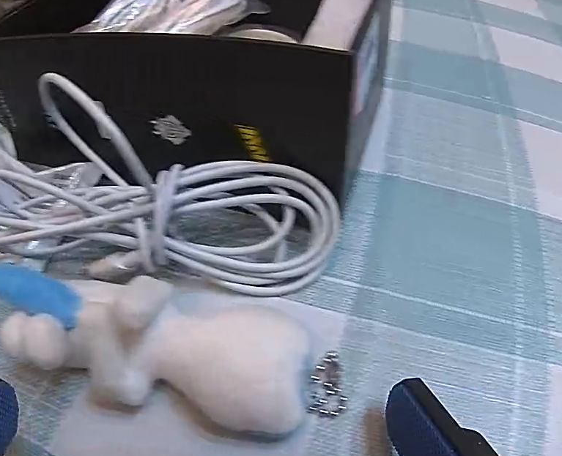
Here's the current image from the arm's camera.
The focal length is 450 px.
The depth of pixel (x=253, y=109) exceeds that of pixel (x=355, y=451) by 0.024 meters.
The depth of pixel (x=209, y=110) exceeds that of pixel (x=223, y=339) by 0.029 meters.
The estimated depth of pixel (x=316, y=435) from the camera is 0.119 meters.
The z-distance from the camera to pixel (x=486, y=406) is 0.123 meters.
